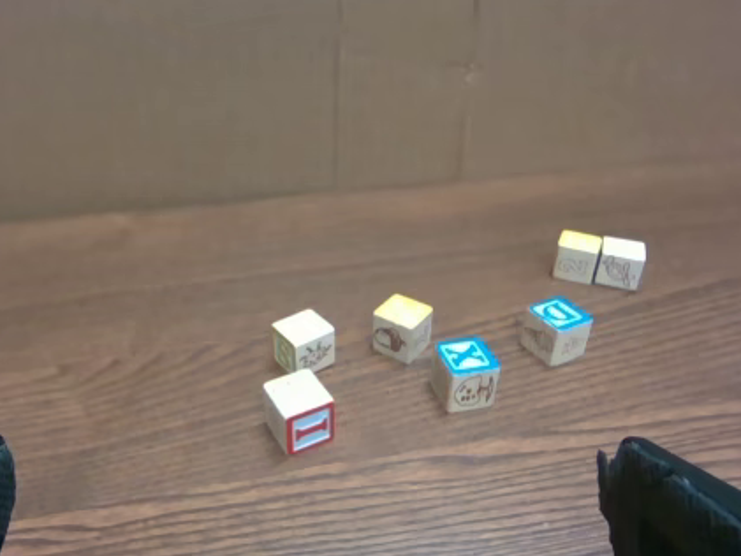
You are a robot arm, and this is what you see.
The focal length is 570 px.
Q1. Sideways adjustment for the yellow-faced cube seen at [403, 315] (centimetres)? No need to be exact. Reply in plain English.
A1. For the yellow-faced cube seen at [403, 315]: 6 centimetres to the right.

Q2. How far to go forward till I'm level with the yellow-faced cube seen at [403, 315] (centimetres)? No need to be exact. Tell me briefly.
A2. Something like 25 centimetres.

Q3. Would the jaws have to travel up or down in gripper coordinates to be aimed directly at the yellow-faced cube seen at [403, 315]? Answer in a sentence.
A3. For pointing at the yellow-faced cube seen at [403, 315], the required vertical shift in the gripper's own frame is down.

